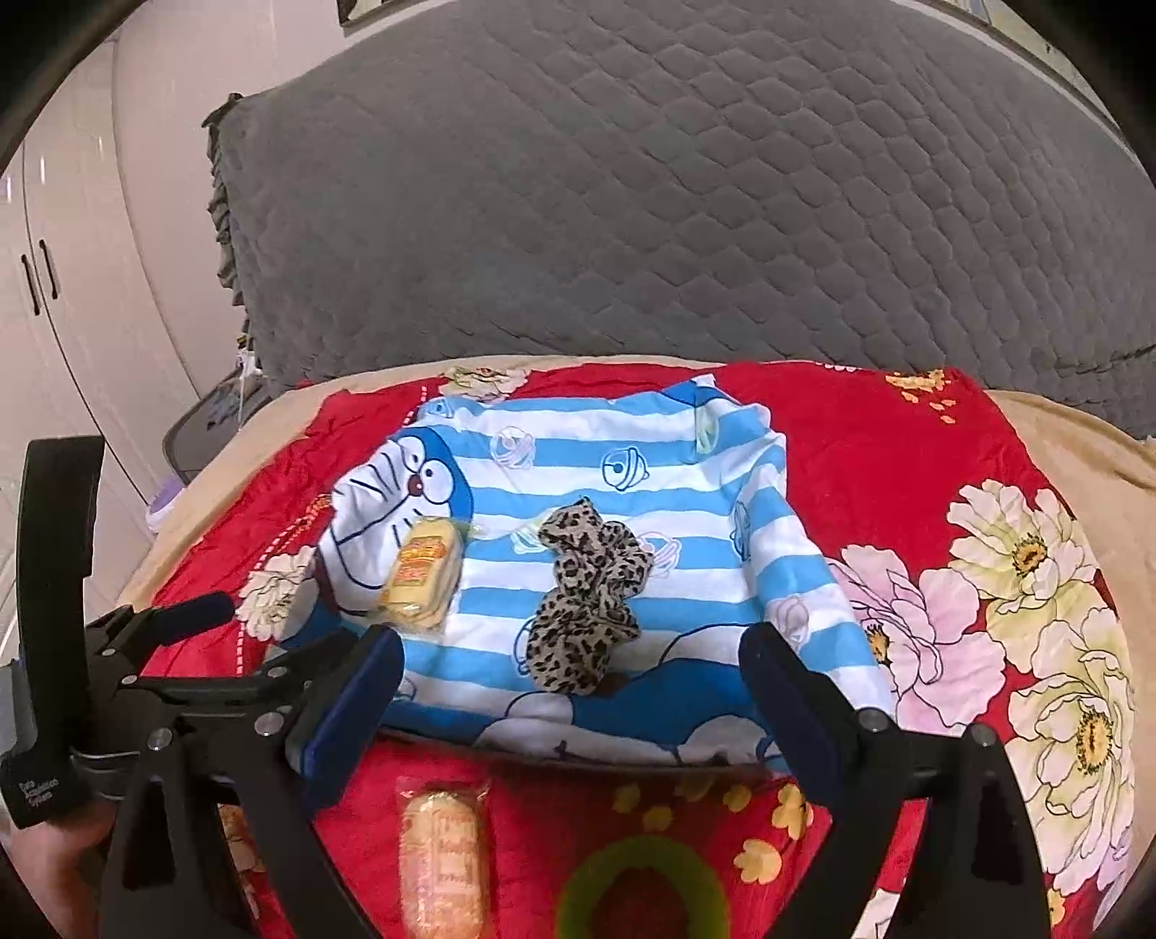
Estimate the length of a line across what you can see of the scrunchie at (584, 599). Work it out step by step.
Physical size ≈ 9.9 cm
Edges: (576, 695), (599, 515)
Apparent size = sqrt((599 - 576)^2 + (695 - 515)^2) = 181 px
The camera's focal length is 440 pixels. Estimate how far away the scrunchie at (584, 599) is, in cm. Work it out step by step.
Depth = focal length * physical size / apparent size = 440 * 9.9 / 181 = 24.1 cm
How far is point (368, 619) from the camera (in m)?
0.279
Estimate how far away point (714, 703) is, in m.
0.199
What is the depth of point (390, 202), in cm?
45.1
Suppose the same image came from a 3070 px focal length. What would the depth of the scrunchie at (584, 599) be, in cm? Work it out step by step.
Depth = focal length * physical size / apparent size = 3070 * 9.9 / 181 = 167.9 cm
